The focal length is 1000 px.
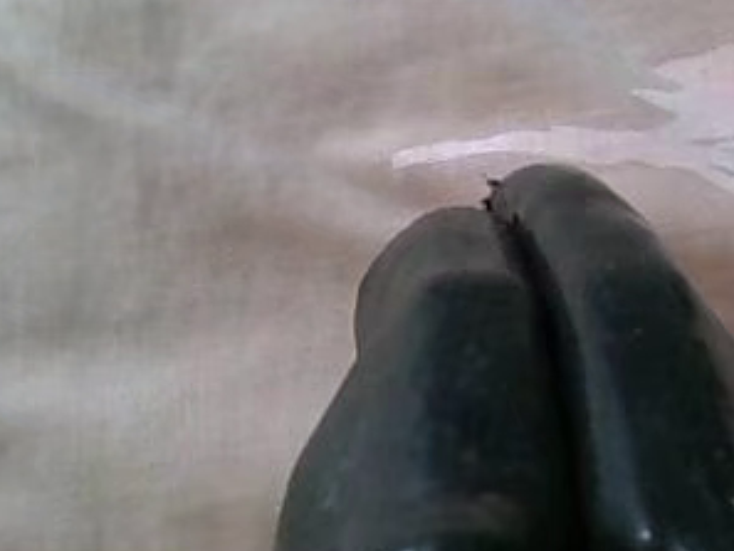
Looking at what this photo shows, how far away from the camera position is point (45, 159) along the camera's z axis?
194mm

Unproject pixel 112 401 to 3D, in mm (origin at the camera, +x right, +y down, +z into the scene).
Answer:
(-43, 22, 179)

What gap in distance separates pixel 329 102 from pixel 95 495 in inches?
3.18

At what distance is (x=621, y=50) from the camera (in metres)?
0.183

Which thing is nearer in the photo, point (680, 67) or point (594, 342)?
point (594, 342)

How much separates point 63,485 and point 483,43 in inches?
4.27

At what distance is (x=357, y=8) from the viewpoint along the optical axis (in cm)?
19.2

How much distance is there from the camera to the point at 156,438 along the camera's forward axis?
0.578 feet

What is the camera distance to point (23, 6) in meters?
0.204

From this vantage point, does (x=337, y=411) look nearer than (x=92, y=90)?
Yes

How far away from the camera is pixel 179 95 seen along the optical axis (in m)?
0.193

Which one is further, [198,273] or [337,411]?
[198,273]

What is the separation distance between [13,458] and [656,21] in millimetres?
140

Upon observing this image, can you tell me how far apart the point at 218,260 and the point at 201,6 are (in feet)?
0.164

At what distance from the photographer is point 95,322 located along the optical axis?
0.602 ft

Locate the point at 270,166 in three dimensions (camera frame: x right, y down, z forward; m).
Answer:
(-0.017, -0.019, 0.187)

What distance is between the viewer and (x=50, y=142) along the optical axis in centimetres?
19.5

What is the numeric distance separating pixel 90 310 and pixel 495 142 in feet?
0.257

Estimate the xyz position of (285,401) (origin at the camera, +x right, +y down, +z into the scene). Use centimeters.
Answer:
(-1.4, 2.2, 17.5)

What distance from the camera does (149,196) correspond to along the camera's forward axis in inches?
7.44
